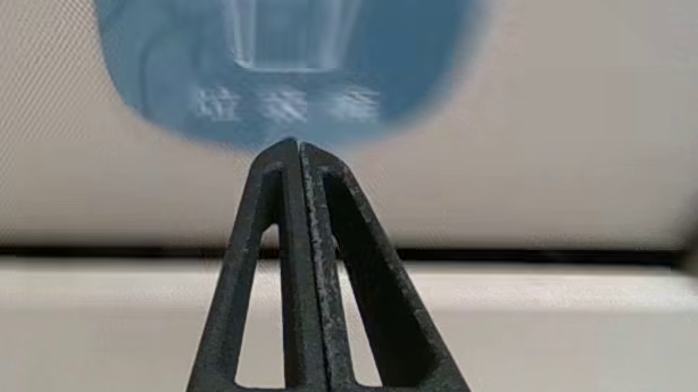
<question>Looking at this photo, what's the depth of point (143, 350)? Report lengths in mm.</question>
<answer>275 mm.</answer>
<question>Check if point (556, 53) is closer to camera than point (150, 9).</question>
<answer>Nope.</answer>
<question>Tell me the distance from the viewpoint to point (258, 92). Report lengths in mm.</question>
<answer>212 mm.</answer>
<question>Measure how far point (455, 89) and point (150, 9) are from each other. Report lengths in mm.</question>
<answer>90 mm.</answer>
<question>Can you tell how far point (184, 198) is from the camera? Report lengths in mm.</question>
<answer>239 mm.</answer>
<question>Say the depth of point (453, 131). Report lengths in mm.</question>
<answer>234 mm.</answer>
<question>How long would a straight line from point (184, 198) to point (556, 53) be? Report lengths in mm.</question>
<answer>120 mm.</answer>
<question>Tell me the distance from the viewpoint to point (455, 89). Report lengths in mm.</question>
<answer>222 mm.</answer>
